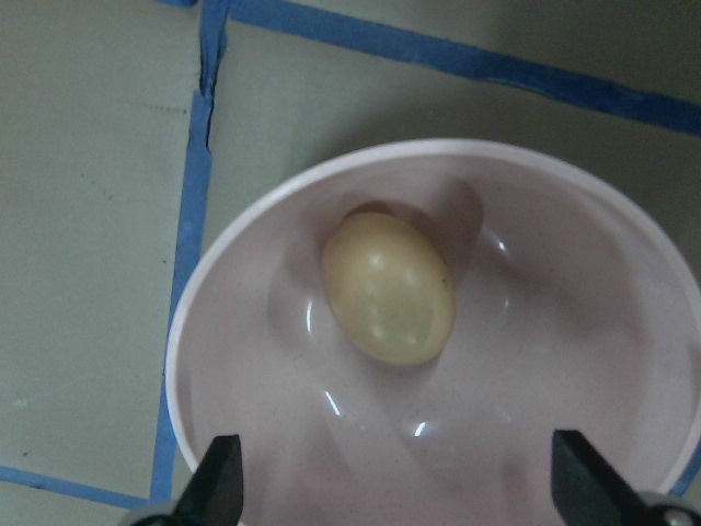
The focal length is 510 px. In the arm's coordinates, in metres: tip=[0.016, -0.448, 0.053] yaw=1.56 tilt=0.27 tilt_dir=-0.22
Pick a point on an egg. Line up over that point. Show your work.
Egg: pixel (388, 284)
Spot straight below the gripper: (390, 358)
Gap right in the picture ≈ -0.002 m
Gap up in the picture ≈ 0.044 m
Picture right, in the arm's axes = (cos(yaw), sin(yaw)) = (cos(1.56), sin(1.56)) = (0.011, 1.000)
Picture up, in the arm's axes = (-sin(yaw), cos(yaw)) = (-1.000, 0.011)
Move = gap right × picture right + gap up × picture up = -0.002 × (0.011, 1.000) + 0.044 × (-1.000, 0.011) = (-0.044, -0.002) m
Target = tip + move = (0.016, -0.448) + (-0.044, -0.002) = (-0.028, -0.450) m
Distance to move = √((-0.044)² + (-0.002)²) = 0.044 m
Lined up before moving (within 0.02 m)? 0.044 ≥ 0.02, so no
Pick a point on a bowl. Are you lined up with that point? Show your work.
Bowl: pixel (575, 334)
Spot straight below the gripper: (390, 358)
Gap right in the picture ≈ 0.065 m
Gap up in the picture ≈ 0.024 m
Picture right, in the arm's axes = (cos(yaw), sin(yaw)) = (cos(1.56), sin(1.56)) = (0.011, 1.000)
Picture up, in the arm's axes = (-sin(yaw), cos(yaw)) = (-1.000, 0.011)
Move = gap right × picture right + gap up × picture up = 0.065 × (0.011, 1.000) + 0.024 × (-1.000, 0.011) = (-0.023, 0.065) m
Target = tip + move = (0.016, -0.448) + (-0.023, 0.065) = (-0.007, -0.383) m
Distance to move = √((-0.023)² + 0.065²) = 0.069 m
Lined up (within 0.02 m)? 0.069 ≥ 0.02, so no
